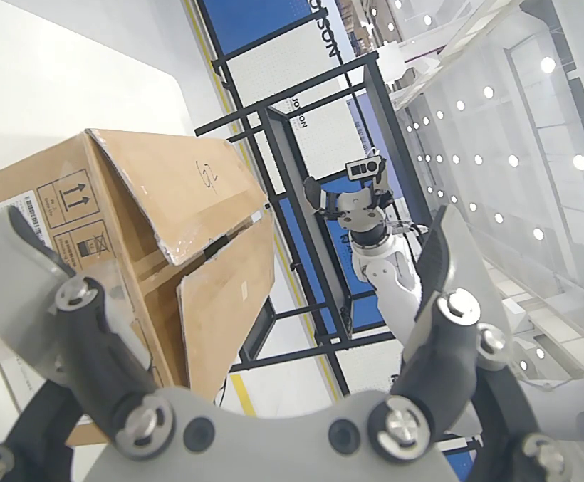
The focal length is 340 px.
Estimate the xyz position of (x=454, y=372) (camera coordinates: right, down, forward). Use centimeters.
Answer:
(3.2, 2.5, 7.1)

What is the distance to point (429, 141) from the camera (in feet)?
19.949

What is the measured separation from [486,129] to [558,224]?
1776mm

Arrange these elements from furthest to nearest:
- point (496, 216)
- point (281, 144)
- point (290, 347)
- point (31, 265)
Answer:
point (496, 216) → point (290, 347) → point (281, 144) → point (31, 265)

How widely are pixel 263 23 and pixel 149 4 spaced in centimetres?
111.1

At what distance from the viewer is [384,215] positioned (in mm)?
529

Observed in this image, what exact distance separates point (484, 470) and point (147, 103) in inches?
27.56

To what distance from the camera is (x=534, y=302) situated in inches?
210.42

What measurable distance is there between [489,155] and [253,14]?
4.540 m

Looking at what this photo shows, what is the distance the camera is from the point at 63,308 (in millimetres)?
71

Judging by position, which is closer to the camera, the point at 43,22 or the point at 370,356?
the point at 43,22

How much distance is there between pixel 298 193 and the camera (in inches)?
41.42

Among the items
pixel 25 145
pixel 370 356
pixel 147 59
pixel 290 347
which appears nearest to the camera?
pixel 25 145

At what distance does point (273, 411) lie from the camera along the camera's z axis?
228.9 cm

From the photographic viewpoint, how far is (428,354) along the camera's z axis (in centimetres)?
7.4

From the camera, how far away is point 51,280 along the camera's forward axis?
7.6 centimetres

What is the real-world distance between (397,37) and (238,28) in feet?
10.937

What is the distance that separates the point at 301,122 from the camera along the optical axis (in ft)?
9.984

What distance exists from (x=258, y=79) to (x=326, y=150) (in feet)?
3.075

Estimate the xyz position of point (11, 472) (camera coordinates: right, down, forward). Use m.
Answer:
(-0.055, 0.046, 0.066)

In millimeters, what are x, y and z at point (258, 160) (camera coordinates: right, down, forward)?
(-329, -782, 3261)

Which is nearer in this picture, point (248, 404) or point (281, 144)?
point (281, 144)

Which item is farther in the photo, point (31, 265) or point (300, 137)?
point (300, 137)
